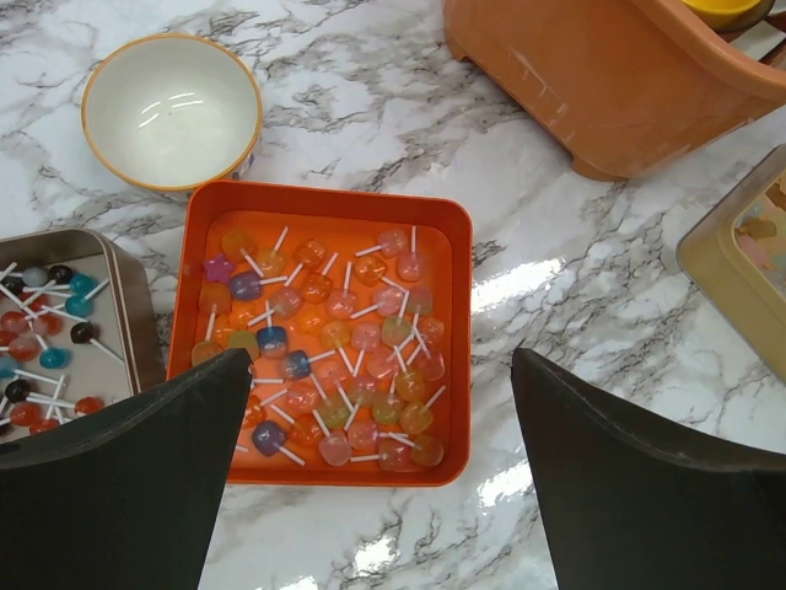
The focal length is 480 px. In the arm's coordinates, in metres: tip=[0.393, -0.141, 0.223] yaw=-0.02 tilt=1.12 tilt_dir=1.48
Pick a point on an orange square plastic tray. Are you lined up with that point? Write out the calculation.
Orange square plastic tray: pixel (345, 220)
Where the gripper would land if it went straight down: (346, 393)
Gap right in the image ≈ -0.004 m
Gap up in the image ≈ 0.128 m
Image right, in the arm's axes = (cos(yaw), sin(yaw)) = (cos(-0.02), sin(-0.02)) = (1.000, -0.020)
Image up, in the arm's axes = (-sin(yaw), cos(yaw)) = (0.020, 1.000)
Move = gap right · image right + gap up · image up = -0.004 · (1.000, -0.020) + 0.128 · (0.020, 1.000) = (-0.001, 0.128) m
New position = tip + move = (0.393, -0.141) + (-0.001, 0.128) = (0.392, -0.013) m
Length of the move = √((-0.001)² + 0.128²) = 0.128 m
Lined up (within 0.02 m)? 0.128 ≥ 0.02, so no
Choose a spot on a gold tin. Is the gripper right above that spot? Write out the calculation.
Gold tin: pixel (732, 252)
Where the gripper would land if it went straight down: (346, 393)
Gap right in the image ≈ 0.281 m
Gap up in the image ≈ 0.101 m
Image right, in the arm's axes = (cos(yaw), sin(yaw)) = (cos(-0.02), sin(-0.02)) = (1.000, -0.020)
Image up, in the arm's axes = (-sin(yaw), cos(yaw)) = (0.020, 1.000)
Move = gap right · image right + gap up · image up = 0.281 · (1.000, -0.020) + 0.101 · (0.020, 1.000) = (0.283, 0.095) m
New position = tip + move = (0.393, -0.141) + (0.283, 0.095) = (0.676, -0.046) m
Length of the move = √(0.283² + 0.095²) = 0.299 m
Lined up (within 0.02 m)? 0.299 ≥ 0.02, so no
